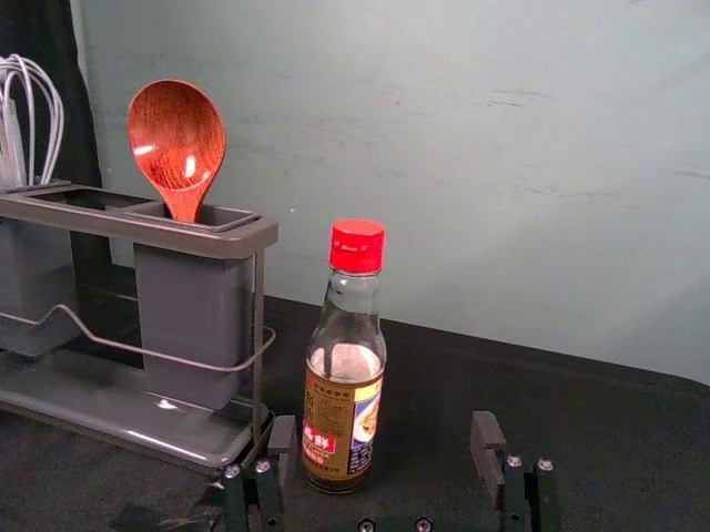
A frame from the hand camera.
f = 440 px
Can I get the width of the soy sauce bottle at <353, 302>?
My estimate is 47 millimeters.

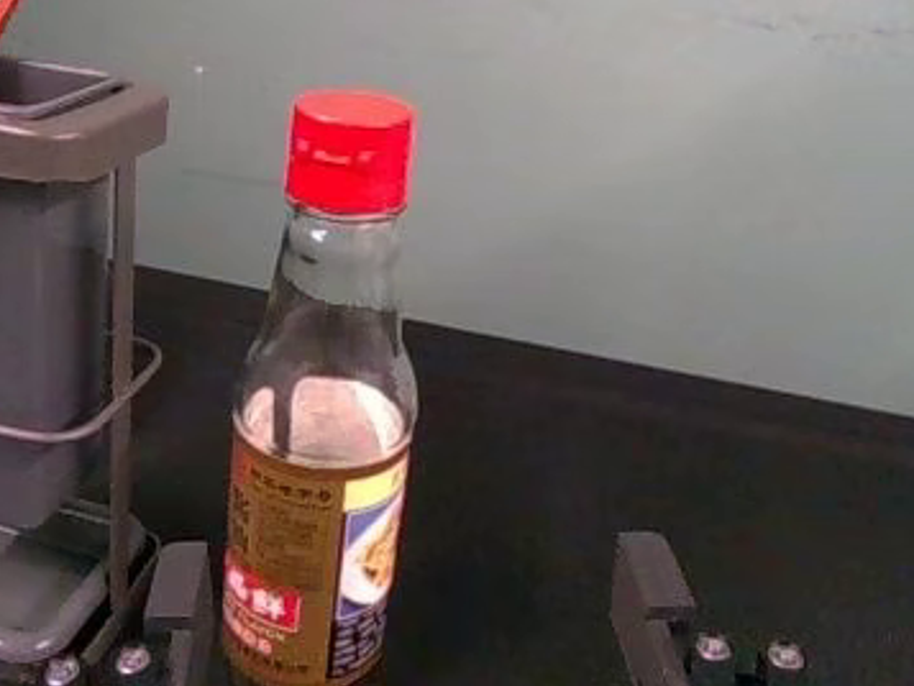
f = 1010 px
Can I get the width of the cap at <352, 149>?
My estimate is 28 millimeters.

